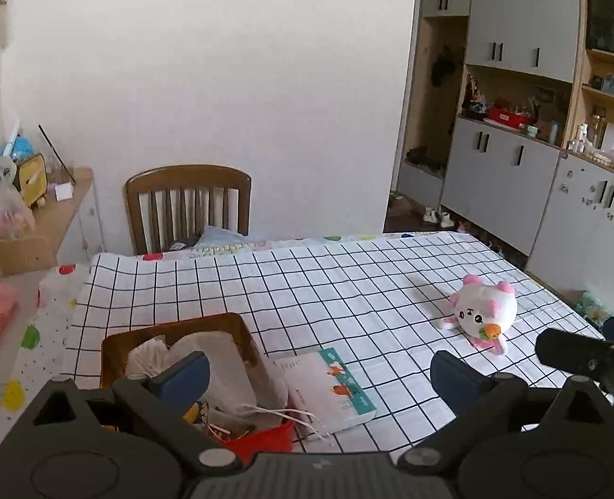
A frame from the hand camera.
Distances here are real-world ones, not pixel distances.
### Find the distance between the spot at pixel (468, 61) and the spot at pixel (461, 476).
roughly 3.04 m

### depth of the spot at pixel (468, 61) relative to the spot at pixel (461, 476), how much more
I'd say 2.28 m.

### Roughly how far is the spot at pixel (477, 135) from the spot at pixel (152, 271) in the actual scene?
Around 2.60 m, point to point.

### The spot at pixel (556, 64) is how far from the spot at pixel (401, 179)?
Approximately 1.97 m.

### What distance separates the spot at pixel (152, 271) from the camera?
Close to 0.60 m.

### The spot at pixel (477, 135) further away than the spot at pixel (572, 279)?
yes

### camera to the spot at pixel (401, 179) distance pls
Estimated at 3.40 m.

### the depth at the spot at pixel (556, 64)?
I'd say 1.64 m.

